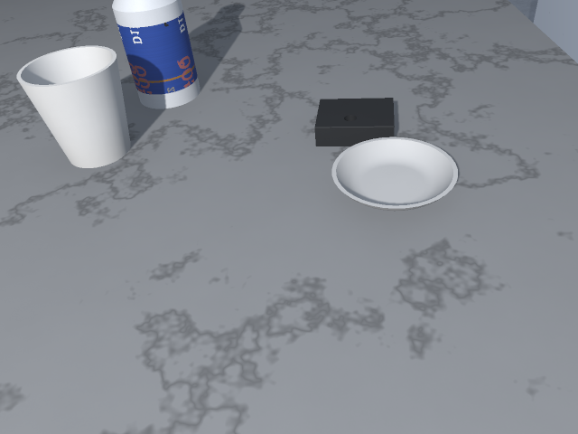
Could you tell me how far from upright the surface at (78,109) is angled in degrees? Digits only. 8
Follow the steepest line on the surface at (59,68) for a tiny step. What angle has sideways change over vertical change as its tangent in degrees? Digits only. 9
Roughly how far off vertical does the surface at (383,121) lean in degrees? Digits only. 89
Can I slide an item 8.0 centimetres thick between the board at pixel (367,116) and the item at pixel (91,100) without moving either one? yes
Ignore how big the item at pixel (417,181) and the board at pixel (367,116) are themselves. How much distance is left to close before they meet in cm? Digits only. 1.2
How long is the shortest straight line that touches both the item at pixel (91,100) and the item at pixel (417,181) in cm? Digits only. 17.9
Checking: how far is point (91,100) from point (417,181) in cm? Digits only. 24.7
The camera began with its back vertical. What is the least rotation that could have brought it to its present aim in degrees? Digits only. 40
